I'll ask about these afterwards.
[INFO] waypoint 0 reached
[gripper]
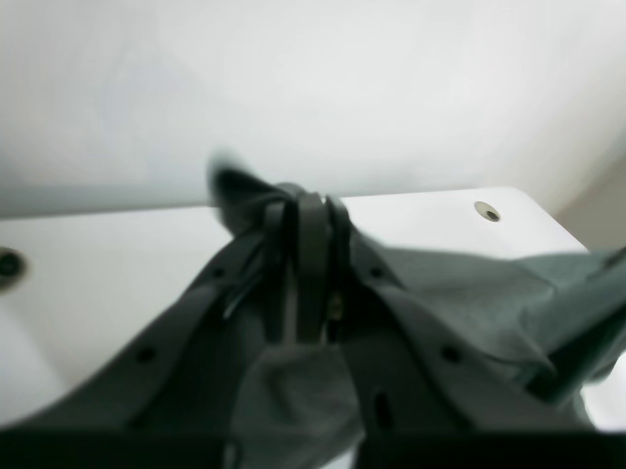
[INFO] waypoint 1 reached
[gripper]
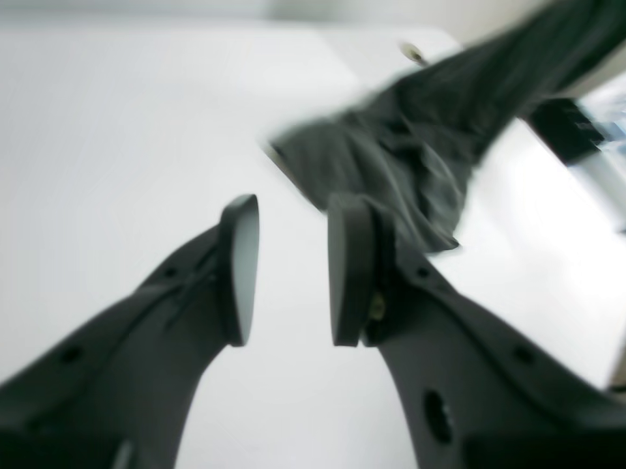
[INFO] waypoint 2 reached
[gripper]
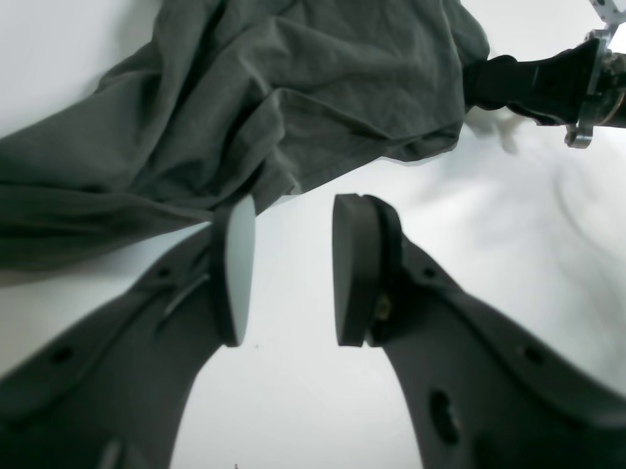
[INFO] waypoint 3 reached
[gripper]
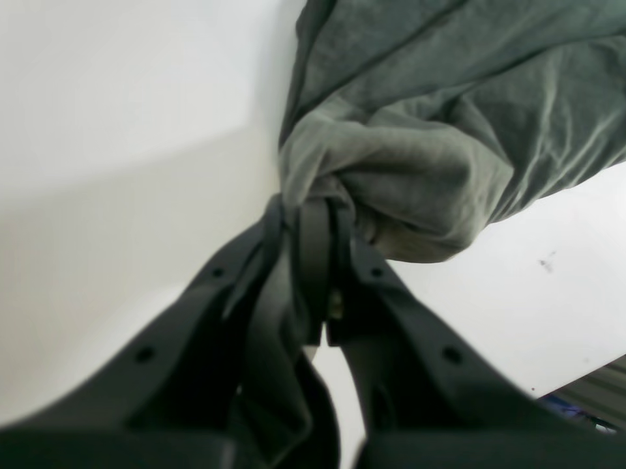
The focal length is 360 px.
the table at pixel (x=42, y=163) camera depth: 17.2 cm
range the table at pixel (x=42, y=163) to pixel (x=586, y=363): 38.4 cm
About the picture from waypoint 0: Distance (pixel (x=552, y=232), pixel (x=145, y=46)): 88.9 cm
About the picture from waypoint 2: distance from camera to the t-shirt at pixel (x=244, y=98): 21.2 cm
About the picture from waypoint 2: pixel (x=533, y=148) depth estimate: 32.6 cm
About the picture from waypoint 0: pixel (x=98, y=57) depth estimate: 38.1 cm
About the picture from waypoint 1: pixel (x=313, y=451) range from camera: 27.2 cm
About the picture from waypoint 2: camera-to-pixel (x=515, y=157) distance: 31.8 cm
